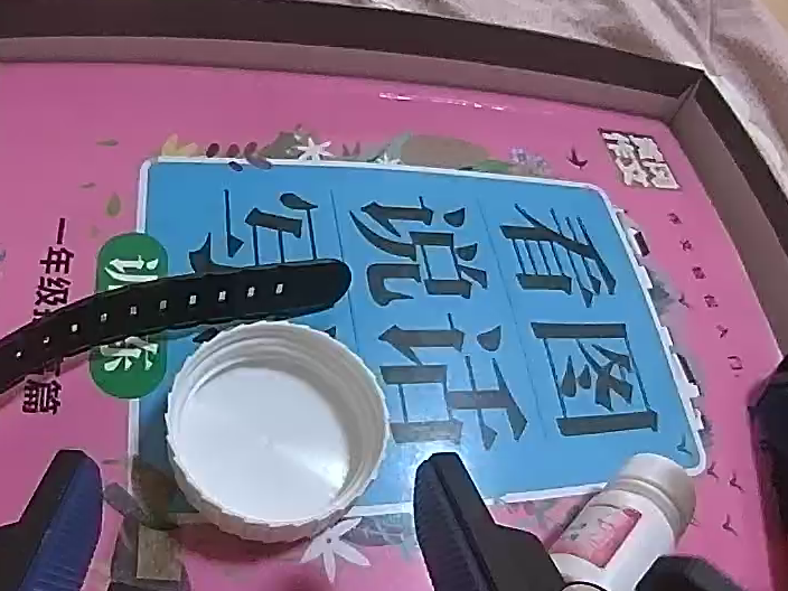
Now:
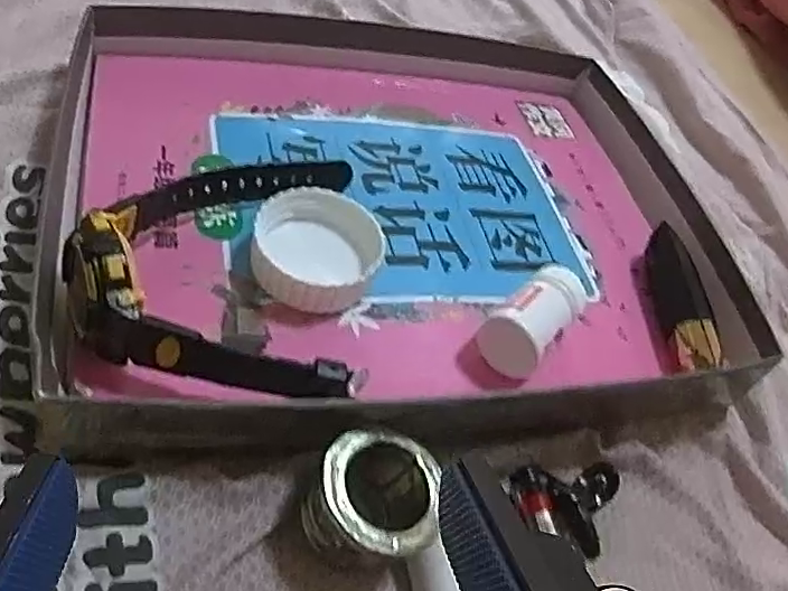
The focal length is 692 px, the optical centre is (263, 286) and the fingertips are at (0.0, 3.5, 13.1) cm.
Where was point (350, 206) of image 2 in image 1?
[336, 347]
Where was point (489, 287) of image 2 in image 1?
[553, 471]
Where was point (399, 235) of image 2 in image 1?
[419, 384]
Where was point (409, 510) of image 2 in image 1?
out of view
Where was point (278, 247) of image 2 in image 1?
[206, 439]
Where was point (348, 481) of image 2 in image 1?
out of view
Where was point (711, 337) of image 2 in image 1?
out of view
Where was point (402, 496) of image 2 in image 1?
out of view
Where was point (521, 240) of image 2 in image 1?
[604, 374]
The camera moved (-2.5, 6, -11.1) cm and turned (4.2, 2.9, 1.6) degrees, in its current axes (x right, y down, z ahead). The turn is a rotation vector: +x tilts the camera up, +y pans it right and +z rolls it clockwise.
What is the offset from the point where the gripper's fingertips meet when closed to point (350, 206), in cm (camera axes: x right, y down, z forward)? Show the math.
Same point in image 1: (336, 347)
Lens distortion: small
Without the rotation = (336, 347) rotated by (-4.2, -2.9, -1.6) degrees = (304, 397)
Parallax in y = 397 - 206 = 191 px
Pixels from centre = 397 - 286 = 111 px
Depth = (focal length × move down - pixels from centre × move ahead) / parallax = (692 × 6 - 111 × (-11.1)) / 191 = (4152 - (-1232.1)) / 191 = 5384.1 / 191 = 28.2 cm
Right of the camera = (x - centre x) × depth / focal length = (350 - 263) × 28.2 / 692 = 3.5 cm
Down from the camera = (y - centre y) × depth / focal length = (206 - 286) × 28.2 / 692 = -3.3 cm
From the fingertips = (right, down, depth) - fingertips = (3.5, -3.3, 28.2) - (0.0, 3.5, 13.1) = (3.5, -6.8, 15.1) cm
Is that point where the fingertips would close? no
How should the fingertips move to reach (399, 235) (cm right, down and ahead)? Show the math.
Same point in image 1: (419, 384)
Lens distortion: small
Without the rotation = (419, 384) rotated by (-4.2, -2.9, -1.6) degrees = (388, 431)
Parallax in y = 431 - 235 = 196 px
Pixels from centre = 431 - 286 = 145 px
Depth = (focal length × move down - pixels from centre × move ahead) / parallax = (692 × 6 - 145 × (-11.1)) / 196 = (4152 - (-1609.5)) / 196 = 5761.5 / 196 = 29.4 cm
Right of the camera = (x - centre x) × depth / focal length = (399 - 263) × 29.4 / 692 = 5.8 cm
Down from the camera = (y - centre y) × depth / focal length = (235 - 286) × 29.4 / 692 = -2.2 cm
From the fingertips = (right, down, depth) - fingertips = (5.8, -2.2, 29.4) - (0.0, 3.5, 13.1) = (5.8, -5.7, 16.3) cm
Is that point where the fingertips would close? no
